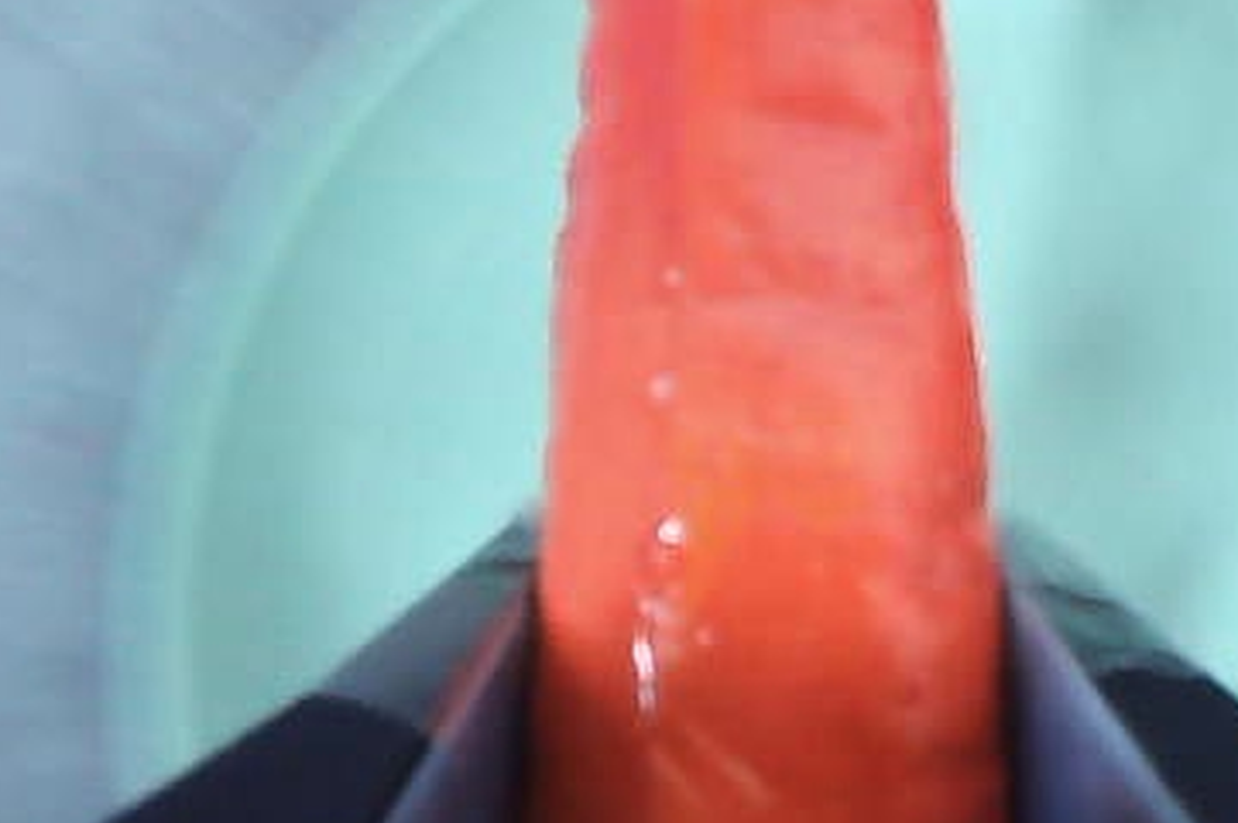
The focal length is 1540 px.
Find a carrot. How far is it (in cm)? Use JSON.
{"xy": [766, 584], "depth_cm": 9.8}
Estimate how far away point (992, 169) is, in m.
0.22
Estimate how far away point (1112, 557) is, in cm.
19.7
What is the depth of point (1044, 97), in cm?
22.3
